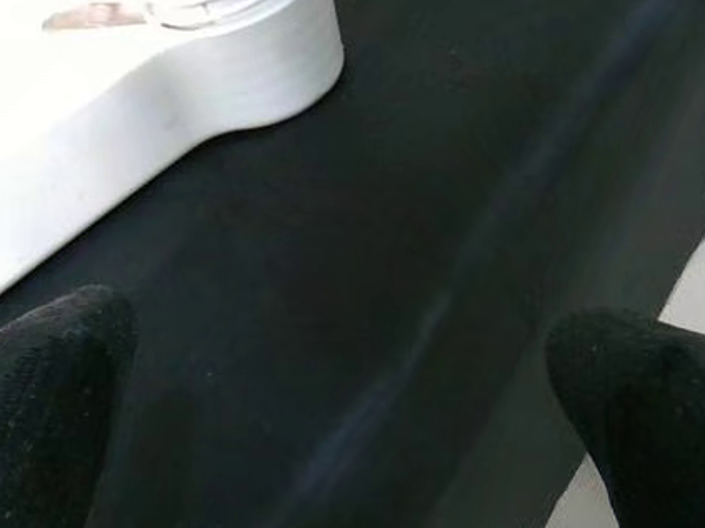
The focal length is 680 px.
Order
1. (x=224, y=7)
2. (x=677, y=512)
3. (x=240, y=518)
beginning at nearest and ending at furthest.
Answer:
(x=677, y=512)
(x=240, y=518)
(x=224, y=7)

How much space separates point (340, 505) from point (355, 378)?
0.088 feet

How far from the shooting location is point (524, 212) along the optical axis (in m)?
0.181

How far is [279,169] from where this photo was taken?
0.201m

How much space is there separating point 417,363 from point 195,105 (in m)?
0.105

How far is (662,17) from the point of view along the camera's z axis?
0.713 feet

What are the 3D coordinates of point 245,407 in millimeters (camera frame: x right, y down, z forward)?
(-24, 33, 153)

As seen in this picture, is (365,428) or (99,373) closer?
(99,373)

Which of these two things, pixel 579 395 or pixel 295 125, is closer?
pixel 579 395

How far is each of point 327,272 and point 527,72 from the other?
0.304 feet

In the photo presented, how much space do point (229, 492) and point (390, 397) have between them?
40 mm

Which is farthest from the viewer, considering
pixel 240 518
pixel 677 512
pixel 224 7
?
pixel 224 7

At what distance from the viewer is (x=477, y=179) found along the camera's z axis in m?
0.186

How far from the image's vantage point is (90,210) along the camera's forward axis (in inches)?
7.62

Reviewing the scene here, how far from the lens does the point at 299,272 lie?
17.6 cm

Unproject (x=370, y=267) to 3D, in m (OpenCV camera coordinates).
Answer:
(0.004, 0.001, 0.173)

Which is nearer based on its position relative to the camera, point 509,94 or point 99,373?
point 99,373

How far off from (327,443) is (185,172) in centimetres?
10.4

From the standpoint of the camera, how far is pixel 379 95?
213 mm

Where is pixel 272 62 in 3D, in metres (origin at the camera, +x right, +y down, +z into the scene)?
(-0.024, -0.061, 0.198)

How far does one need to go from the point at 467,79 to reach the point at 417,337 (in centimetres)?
9.4

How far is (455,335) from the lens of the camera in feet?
0.543

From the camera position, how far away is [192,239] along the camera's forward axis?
0.188 m
